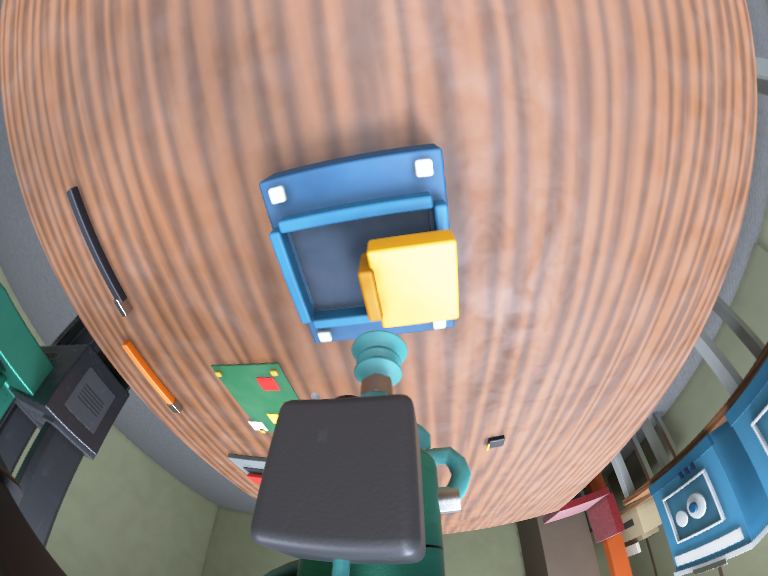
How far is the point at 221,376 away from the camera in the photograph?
295 mm

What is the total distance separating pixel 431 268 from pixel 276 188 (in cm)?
9.9

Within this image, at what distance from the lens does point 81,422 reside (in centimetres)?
31.8

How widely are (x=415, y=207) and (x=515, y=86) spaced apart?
0.109 meters

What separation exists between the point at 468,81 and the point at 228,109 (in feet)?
0.517

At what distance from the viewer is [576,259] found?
219mm

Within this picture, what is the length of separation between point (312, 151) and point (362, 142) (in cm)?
3.3

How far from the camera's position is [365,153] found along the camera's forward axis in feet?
0.577

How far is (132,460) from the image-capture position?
2.401 m

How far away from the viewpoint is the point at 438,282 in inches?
6.12

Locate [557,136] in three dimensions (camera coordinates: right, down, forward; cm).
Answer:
(12.0, -10.5, 16.7)

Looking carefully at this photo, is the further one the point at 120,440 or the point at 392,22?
the point at 120,440

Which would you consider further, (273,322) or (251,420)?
(251,420)

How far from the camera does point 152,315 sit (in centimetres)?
26.0

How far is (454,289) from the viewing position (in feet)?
0.518

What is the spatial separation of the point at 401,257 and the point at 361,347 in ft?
0.161

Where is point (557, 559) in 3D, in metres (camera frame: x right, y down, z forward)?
(1.716, 2.686, 1.758)

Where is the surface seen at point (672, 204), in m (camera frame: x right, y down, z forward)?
(0.269, -0.078, 0.182)

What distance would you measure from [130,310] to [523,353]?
42.2 cm

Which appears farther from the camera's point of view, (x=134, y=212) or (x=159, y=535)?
(x=159, y=535)

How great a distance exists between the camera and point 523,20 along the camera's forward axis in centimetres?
12.4

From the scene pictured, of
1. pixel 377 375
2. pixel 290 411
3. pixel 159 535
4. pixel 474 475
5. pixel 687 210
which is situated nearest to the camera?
pixel 290 411

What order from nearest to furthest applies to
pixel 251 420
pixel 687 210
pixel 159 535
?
pixel 687 210
pixel 251 420
pixel 159 535
